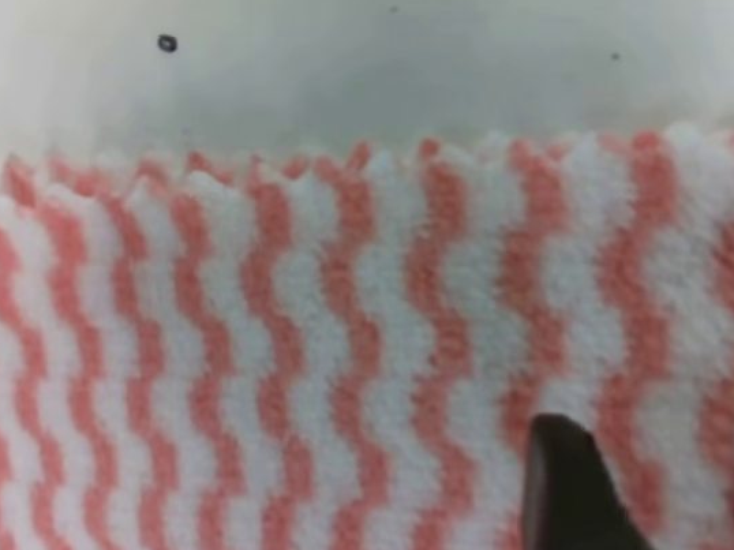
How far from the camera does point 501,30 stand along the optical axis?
11.4 cm

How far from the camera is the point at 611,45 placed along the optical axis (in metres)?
0.111

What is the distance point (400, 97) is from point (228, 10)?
0.097ft

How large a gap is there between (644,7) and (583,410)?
5.9cm

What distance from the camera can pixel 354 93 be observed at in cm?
12.4

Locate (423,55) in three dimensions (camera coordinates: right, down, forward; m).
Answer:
(0.008, -0.031, 0.119)

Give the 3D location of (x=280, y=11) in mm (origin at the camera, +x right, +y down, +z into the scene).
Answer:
(-13, -39, 123)

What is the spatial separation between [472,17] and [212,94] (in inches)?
1.70

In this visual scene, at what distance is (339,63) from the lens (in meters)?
0.123

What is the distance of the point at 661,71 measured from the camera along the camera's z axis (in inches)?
4.36

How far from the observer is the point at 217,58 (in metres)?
0.129

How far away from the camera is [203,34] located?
0.129 meters

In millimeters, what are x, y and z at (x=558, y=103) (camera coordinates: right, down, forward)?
(26, -24, 116)

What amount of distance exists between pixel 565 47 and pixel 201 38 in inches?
2.17

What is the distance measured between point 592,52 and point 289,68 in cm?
4.4

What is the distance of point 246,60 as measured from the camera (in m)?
0.128

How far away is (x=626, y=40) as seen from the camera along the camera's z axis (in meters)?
0.110
